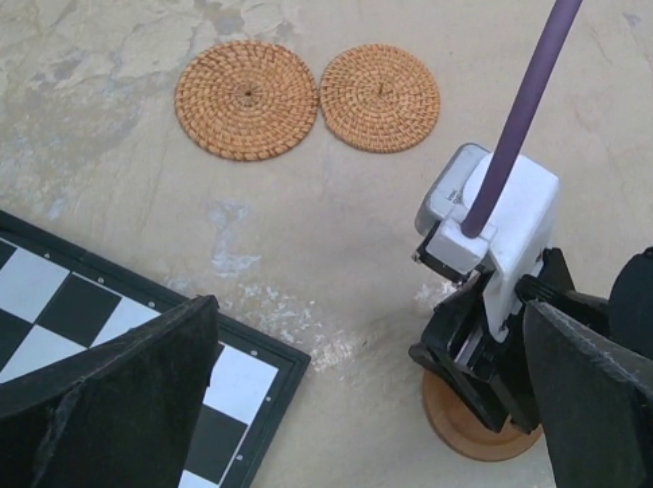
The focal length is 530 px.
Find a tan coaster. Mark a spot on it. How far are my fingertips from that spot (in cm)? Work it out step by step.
Where the fingertips would meet: pixel (370, 312), depth: about 14.8 cm
Tan coaster: pixel (245, 94), depth: about 40.3 cm
Forward = object depth - fingertip depth = 40.3 - 14.8 = 25.5 cm
Right of the fingertips: about -11.0 cm
Down from the fingertips: about -12.6 cm
Total distance = sqrt(forward^2 + right^2 + down^2) = sqrt(25.5^2 + (-11.0)^2 + (-12.6)^2) = 30.5 cm
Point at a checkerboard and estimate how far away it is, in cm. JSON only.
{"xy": [42, 301], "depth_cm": 31.4}
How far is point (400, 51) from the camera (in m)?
0.439
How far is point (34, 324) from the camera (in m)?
0.309
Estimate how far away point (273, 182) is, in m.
0.386
